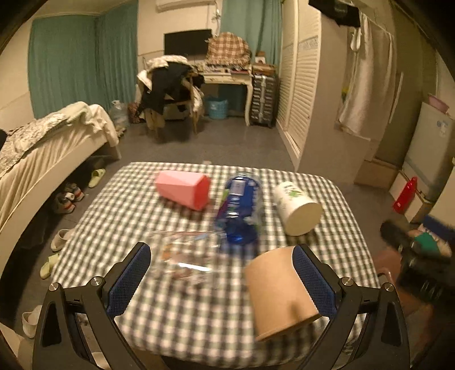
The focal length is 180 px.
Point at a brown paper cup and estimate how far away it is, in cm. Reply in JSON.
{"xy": [280, 290], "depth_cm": 14.2}
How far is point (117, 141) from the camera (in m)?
1.38
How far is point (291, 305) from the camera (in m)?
0.12
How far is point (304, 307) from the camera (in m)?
0.12
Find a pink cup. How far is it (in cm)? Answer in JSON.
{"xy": [183, 189], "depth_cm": 28.9}
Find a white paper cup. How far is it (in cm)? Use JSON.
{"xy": [297, 209], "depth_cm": 24.4}
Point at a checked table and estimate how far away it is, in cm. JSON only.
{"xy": [184, 313], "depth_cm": 18.0}
